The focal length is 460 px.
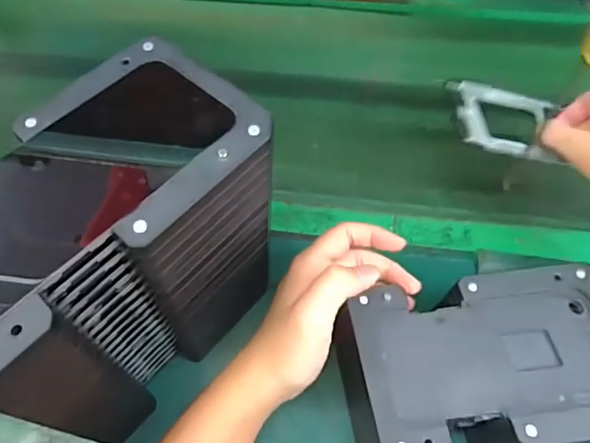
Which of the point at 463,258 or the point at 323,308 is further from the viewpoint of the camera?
the point at 463,258

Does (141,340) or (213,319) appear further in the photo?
(213,319)

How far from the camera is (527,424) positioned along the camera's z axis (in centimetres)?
32.2

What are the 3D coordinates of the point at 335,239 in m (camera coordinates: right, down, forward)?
(0.029, 0.012, 0.351)

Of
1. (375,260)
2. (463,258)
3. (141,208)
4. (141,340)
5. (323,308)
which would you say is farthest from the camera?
(463,258)

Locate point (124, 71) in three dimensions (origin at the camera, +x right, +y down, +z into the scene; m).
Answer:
(-0.101, -0.088, 0.256)

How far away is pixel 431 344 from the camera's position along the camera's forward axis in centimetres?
34.9

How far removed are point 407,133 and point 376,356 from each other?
299 millimetres

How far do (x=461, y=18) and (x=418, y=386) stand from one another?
1.868ft

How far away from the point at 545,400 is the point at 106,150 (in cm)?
43.2

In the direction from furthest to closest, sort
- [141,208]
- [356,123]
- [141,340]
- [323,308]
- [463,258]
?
1. [356,123]
2. [463,258]
3. [141,340]
4. [323,308]
5. [141,208]

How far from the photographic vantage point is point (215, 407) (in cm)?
30.7

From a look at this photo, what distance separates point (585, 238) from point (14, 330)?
0.49m

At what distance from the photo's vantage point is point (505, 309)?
0.36 m

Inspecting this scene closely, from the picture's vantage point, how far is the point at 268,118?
0.808 feet

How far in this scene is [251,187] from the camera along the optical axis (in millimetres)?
264

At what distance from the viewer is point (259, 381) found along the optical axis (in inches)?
12.09

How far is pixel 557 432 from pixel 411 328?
0.333 feet

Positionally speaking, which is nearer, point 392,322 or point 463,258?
point 392,322

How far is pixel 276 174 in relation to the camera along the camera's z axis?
0.52m

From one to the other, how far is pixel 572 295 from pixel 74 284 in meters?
0.35

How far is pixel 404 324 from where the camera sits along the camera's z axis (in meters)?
0.35

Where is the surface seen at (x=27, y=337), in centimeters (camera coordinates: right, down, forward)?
(-10.9, 4.7, 18.4)
